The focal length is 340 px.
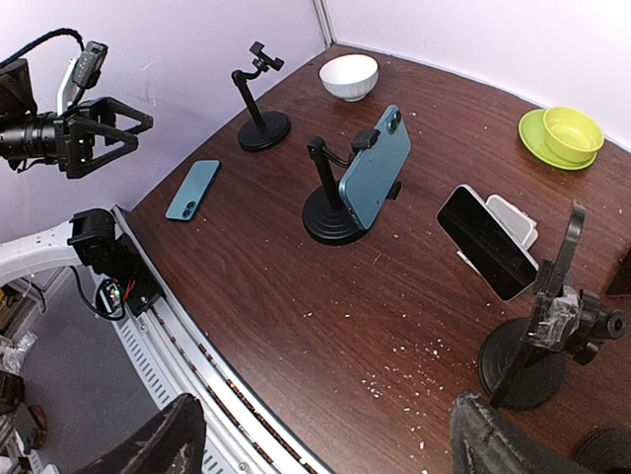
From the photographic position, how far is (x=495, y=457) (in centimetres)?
6.0

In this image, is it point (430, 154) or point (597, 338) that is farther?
point (430, 154)

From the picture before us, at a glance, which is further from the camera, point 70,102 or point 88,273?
point 88,273

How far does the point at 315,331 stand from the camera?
42.0 centimetres

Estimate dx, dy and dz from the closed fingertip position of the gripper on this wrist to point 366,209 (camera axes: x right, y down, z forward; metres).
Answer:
(0.047, -0.080, 0.259)

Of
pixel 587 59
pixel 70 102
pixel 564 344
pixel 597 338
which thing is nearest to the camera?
pixel 564 344

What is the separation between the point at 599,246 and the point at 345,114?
51.5 cm

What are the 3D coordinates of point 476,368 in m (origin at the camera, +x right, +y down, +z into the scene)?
(0.184, 0.158, 0.343)

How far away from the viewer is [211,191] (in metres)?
0.612

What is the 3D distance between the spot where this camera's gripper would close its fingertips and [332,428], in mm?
309

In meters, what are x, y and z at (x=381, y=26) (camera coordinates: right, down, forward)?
(0.150, -0.513, 0.708)

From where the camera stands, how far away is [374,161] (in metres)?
0.347

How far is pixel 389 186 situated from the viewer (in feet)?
1.256

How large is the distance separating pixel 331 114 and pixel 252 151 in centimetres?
17.5

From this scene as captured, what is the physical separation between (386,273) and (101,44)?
1.498 ft

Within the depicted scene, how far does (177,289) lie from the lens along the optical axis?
0.509 meters

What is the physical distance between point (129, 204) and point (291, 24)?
0.617 metres

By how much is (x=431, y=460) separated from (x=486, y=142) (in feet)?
1.609

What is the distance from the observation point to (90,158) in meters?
0.300

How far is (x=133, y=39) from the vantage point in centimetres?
52.0

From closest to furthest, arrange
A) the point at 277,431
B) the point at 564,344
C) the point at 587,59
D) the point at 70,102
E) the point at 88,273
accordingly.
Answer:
the point at 564,344, the point at 70,102, the point at 277,431, the point at 587,59, the point at 88,273

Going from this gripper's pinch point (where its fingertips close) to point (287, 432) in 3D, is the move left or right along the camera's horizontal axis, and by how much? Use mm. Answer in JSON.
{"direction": "left", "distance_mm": 42}

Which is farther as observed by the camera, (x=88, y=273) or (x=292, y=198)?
(x=88, y=273)

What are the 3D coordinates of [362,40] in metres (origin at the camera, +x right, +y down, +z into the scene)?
(0.112, -0.516, 0.790)

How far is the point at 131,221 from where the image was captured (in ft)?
2.073

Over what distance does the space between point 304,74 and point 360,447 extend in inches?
30.64

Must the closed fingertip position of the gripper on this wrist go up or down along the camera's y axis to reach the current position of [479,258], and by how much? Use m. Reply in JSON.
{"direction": "up", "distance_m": 0.025}
